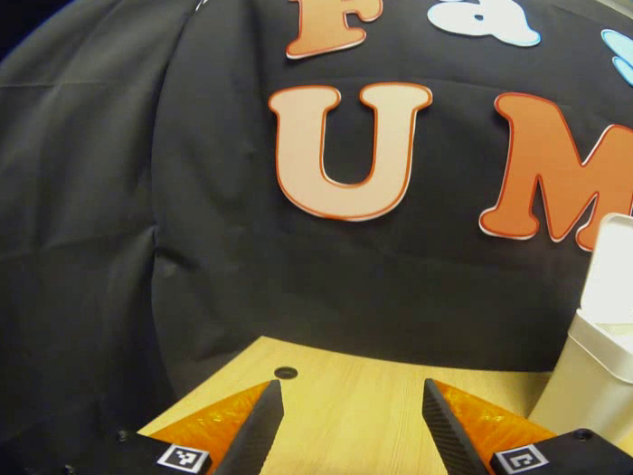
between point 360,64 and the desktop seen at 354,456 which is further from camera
Point 360,64
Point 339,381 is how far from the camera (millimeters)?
Approx. 540 mm
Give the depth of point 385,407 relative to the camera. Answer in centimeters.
Approx. 44.8 cm
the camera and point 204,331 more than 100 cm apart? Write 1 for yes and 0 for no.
0
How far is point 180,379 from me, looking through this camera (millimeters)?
Approx. 624 mm
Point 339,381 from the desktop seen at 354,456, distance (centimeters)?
Approx. 22.2 cm
